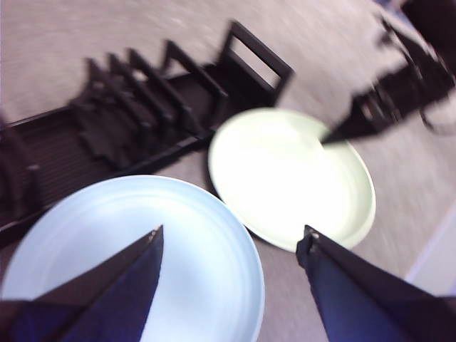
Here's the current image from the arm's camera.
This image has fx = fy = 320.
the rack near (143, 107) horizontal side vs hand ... Left.
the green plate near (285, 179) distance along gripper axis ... 10 inches.
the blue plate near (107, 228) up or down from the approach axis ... Down.
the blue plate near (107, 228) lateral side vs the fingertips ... Left.
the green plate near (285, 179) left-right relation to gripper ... Right.
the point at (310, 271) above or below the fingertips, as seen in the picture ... Below.
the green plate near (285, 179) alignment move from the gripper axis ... 3 inches right, 3 inches down.
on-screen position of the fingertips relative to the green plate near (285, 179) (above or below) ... Below.
